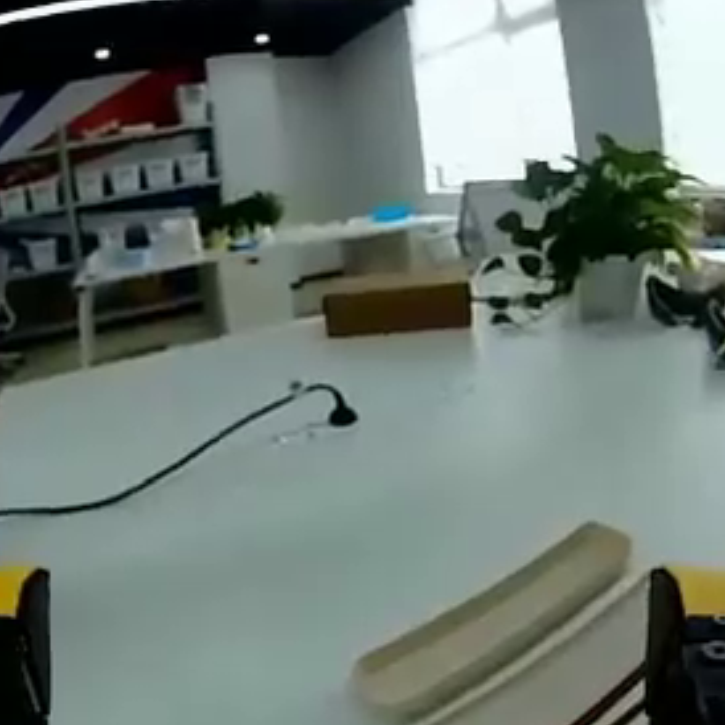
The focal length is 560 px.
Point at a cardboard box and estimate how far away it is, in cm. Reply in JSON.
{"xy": [384, 300], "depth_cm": 113.2}
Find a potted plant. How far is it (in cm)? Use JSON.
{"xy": [615, 213], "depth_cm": 101.0}
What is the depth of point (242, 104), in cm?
568.9
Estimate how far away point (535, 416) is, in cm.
69.1
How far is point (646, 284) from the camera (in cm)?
103.6
